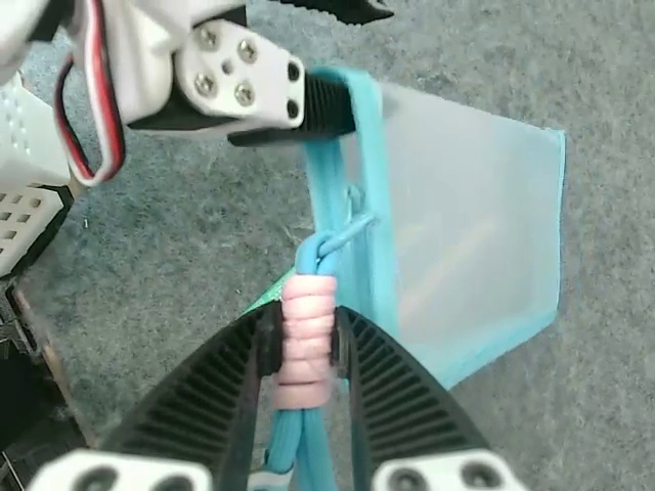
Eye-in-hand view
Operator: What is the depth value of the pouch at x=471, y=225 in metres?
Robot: Approximately 0.291 m.
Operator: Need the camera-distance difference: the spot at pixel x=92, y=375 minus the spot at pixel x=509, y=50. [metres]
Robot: Approximately -0.047 m.
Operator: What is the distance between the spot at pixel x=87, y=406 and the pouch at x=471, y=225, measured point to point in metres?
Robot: Approximately 0.252 m.
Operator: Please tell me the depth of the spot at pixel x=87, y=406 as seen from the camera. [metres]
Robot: Approximately 0.266 m.
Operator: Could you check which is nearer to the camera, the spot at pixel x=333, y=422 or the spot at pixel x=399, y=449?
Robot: The spot at pixel x=399, y=449.
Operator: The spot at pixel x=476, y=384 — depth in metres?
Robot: Approximately 0.308 m.
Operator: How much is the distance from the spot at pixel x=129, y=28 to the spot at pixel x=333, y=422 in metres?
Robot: Approximately 0.250 m.
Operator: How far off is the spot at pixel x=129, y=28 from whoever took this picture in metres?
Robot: Approximately 0.104 m.
